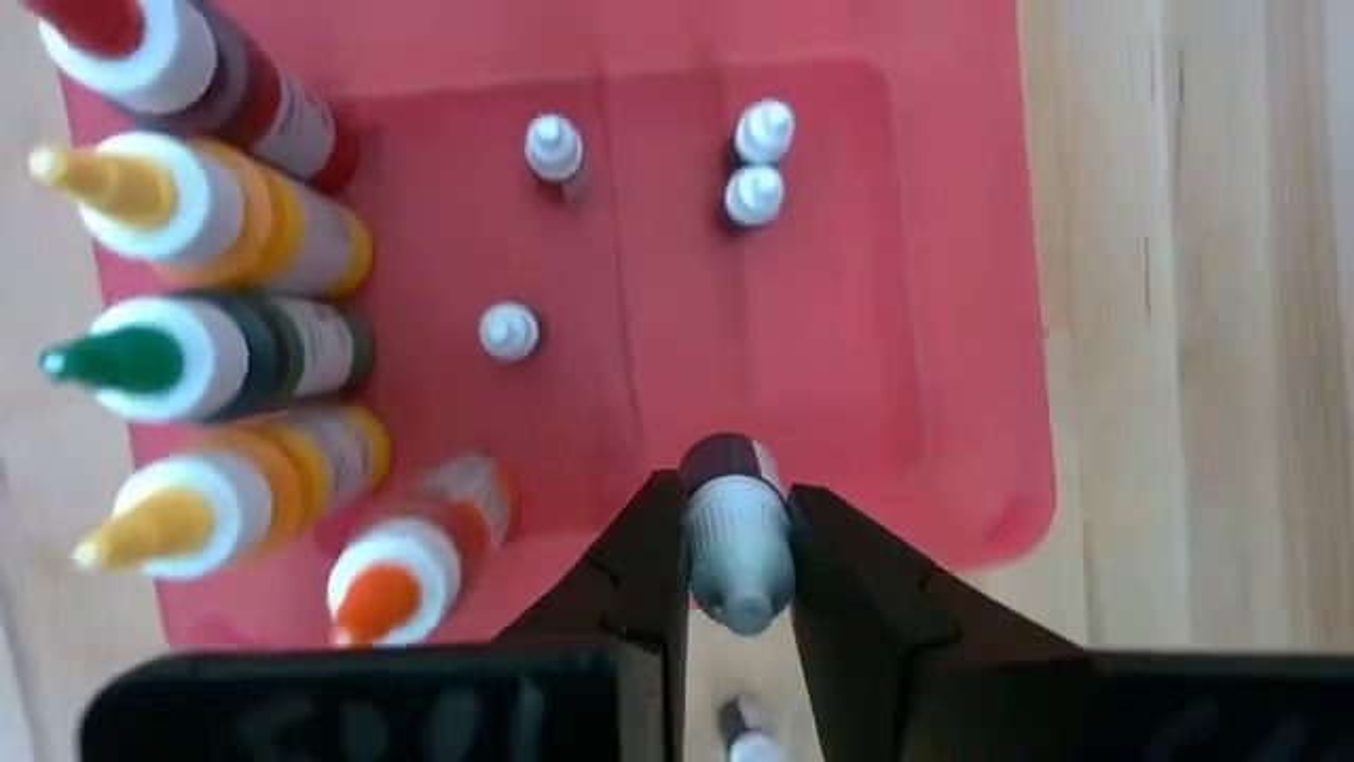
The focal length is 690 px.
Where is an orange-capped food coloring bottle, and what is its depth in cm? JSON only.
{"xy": [407, 568], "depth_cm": 15.4}
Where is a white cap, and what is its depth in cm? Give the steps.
Pixel: (510, 329)
Endpoints: (479, 332), (538, 332)
Size in the image = 538 - 479 = 59 px
Physical size ≈ 1.8 cm
Depth = focal length * physical size / size in the image = 690 * 1.8 / 59 = 21.1 cm
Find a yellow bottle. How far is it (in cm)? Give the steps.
Pixel: (223, 500)
Endpoints: (208, 440), (252, 552)
Size in the image = sqrt((252 - 208)^2 + (552 - 440)^2) = 120 px
Physical size ≈ 2.8 cm
Depth = focal length * physical size / size in the image = 690 * 2.8 / 120 = 16.1 cm
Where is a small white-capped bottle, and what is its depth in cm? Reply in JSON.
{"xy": [730, 479], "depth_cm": 10.1}
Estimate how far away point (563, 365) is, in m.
0.25
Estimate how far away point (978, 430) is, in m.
0.27
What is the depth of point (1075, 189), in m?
0.27
